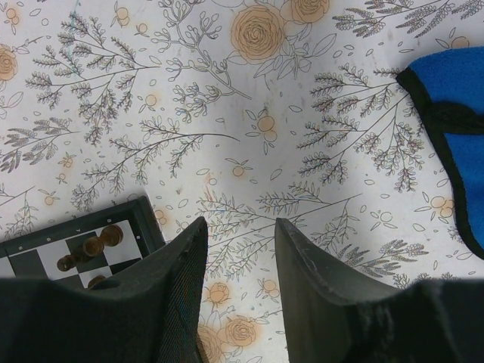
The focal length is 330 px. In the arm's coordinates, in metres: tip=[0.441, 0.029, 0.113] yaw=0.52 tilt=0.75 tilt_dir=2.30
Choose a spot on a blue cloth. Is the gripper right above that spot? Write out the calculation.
Blue cloth: pixel (479, 77)
Going straight down, the gripper lands at: (268, 188)
Offset right in the image ≈ 0.126 m
Offset up in the image ≈ 0.073 m
Image right, in the arm's axes = (cos(yaw), sin(yaw)) = (cos(0.52), sin(0.52)) = (0.868, 0.497)
Image up, in the arm's axes = (-sin(yaw), cos(yaw)) = (-0.497, 0.868)
Move = offset right · image right + offset up · image up = 0.126 · (0.868, 0.497) + 0.073 · (-0.497, 0.868) = (0.073, 0.126) m
Goal = tip + move = (0.441, 0.029) + (0.073, 0.126) = (0.514, 0.155) m
Length of the move = √(0.073² + 0.126²) = 0.146 m
Lined up (within 0.02 m)? 0.146 ≥ 0.02, so no
